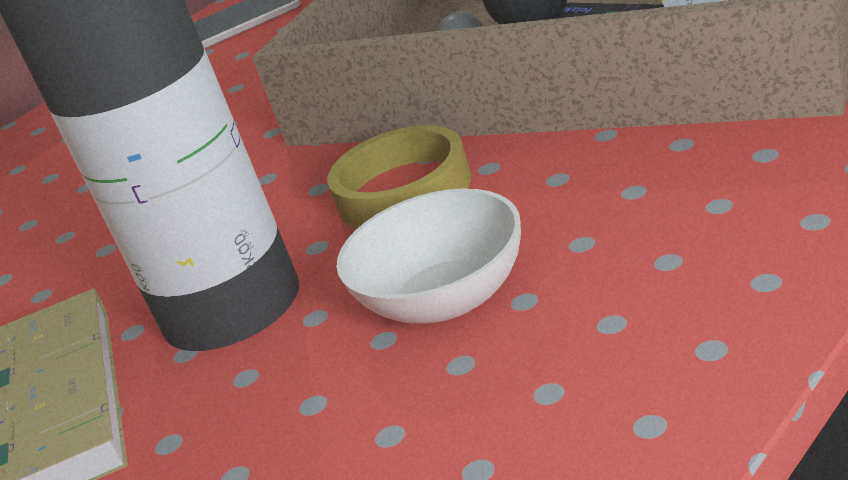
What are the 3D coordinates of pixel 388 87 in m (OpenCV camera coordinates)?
(-0.025, -0.107, 0.783)

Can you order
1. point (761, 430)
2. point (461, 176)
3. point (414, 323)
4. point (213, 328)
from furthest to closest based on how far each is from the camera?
point (461, 176), point (213, 328), point (414, 323), point (761, 430)

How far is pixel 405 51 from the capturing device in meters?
0.760

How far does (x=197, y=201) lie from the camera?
0.599 metres

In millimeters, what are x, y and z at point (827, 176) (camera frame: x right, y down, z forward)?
(222, -35, 617)

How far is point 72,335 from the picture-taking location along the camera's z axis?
26.07 inches

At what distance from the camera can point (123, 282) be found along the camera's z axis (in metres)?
0.742

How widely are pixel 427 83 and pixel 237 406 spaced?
11.10 inches

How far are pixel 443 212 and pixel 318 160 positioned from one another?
0.634 feet

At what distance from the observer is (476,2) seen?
98.8 centimetres

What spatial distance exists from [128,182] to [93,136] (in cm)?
3.0

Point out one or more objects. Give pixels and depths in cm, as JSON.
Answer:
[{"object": "bowl", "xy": [432, 255], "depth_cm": 64.8}]

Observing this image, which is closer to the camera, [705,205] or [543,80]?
[705,205]

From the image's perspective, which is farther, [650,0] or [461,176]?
[650,0]

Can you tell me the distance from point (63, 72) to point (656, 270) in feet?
1.045

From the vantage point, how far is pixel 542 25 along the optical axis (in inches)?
28.03

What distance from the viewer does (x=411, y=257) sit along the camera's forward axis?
2.125 feet

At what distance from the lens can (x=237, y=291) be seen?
2.065ft
